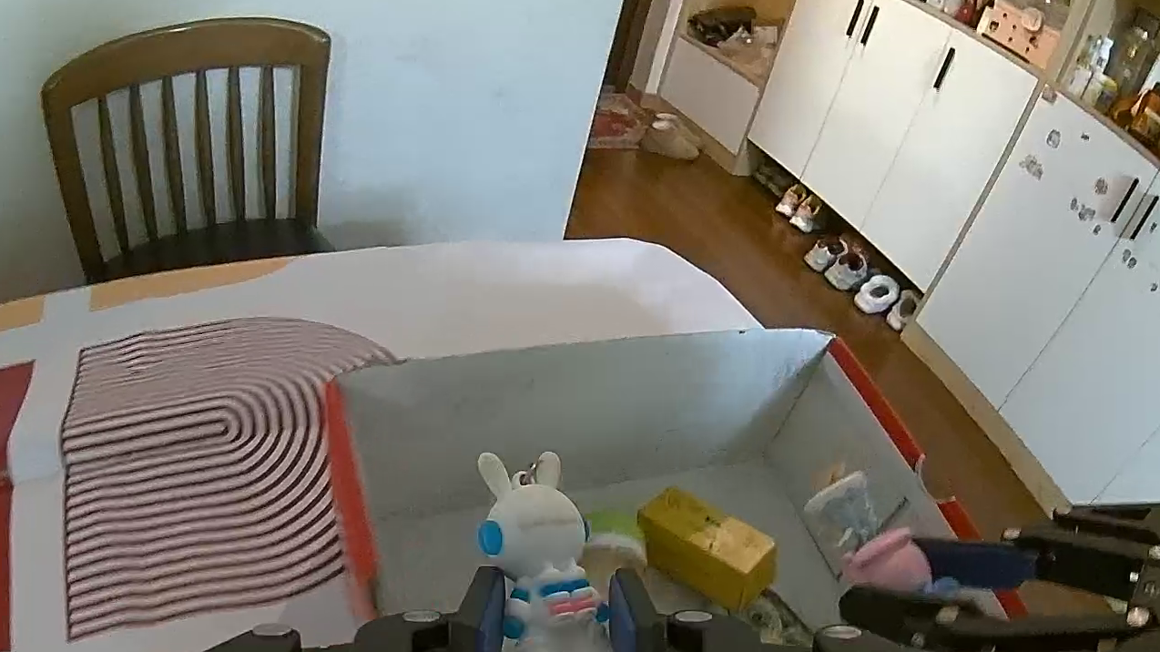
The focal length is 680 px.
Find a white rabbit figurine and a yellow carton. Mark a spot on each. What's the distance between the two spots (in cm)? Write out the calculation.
White rabbit figurine: at (534, 531), depth ≈ 15.1 cm
Yellow carton: at (701, 547), depth ≈ 33.7 cm
Difference across the image ≈ 8.8 cm
Depth difference = 33.7 − 15.1 = 18.6 cm
Total distance = √(difference across the image² + depth difference²) = √(8.8² + 18.6²) = 20.6 cm
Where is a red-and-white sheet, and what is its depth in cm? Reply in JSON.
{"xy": [85, 486], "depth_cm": 31.5}
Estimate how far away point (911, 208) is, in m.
1.879
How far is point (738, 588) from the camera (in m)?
0.329
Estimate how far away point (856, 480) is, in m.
0.233
